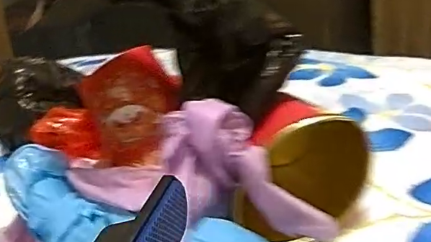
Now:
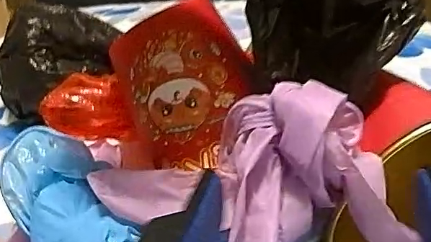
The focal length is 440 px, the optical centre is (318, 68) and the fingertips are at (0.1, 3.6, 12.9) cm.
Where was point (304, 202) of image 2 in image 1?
[212, 181]
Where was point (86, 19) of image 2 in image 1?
[61, 69]
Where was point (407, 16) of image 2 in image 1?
[289, 51]
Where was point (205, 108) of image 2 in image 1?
[147, 124]
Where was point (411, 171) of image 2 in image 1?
[287, 159]
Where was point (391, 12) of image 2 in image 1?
[274, 48]
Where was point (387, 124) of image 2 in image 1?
[271, 127]
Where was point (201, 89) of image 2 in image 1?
[144, 111]
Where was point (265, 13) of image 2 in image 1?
[185, 56]
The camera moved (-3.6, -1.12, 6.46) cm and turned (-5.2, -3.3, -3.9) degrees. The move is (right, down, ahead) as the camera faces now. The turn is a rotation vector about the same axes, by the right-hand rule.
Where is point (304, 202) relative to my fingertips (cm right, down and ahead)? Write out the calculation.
Same point in image 1: (212, 181)
Lens distortion: too large to triangulate
Depth by eye ≈ 12.7 cm
Right of the camera = (x - centre x) · depth / focal length = (304 - 318) · 12.7 / 440 = -0.4 cm
Down from the camera = (y - centre y) · depth / focal length = (202 - 68) · 12.7 / 440 = 3.9 cm
From the fingertips = (right, down, depth) - fingertips = (-0.4, 3.9, 12.7) - (0.1, 3.6, 12.9) = (-0.5, 0.3, -0.2) cm
Would closing now pinch that exact spot? yes
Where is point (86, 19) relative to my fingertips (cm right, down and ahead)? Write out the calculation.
Same point in image 1: (61, 69)
Lens distortion: too large to triangulate
Depth by eye ≈ 27.5 cm
Right of the camera ≈ -16.2 cm
Down from the camera ≈ -3.4 cm
From the fingertips = (right, down, depth) - fingertips = (-16.2, -3.4, 27.5) - (0.1, 3.6, 12.9) = (-16.3, -7.0, 14.6) cm
Would closing now pinch that exact spot? no
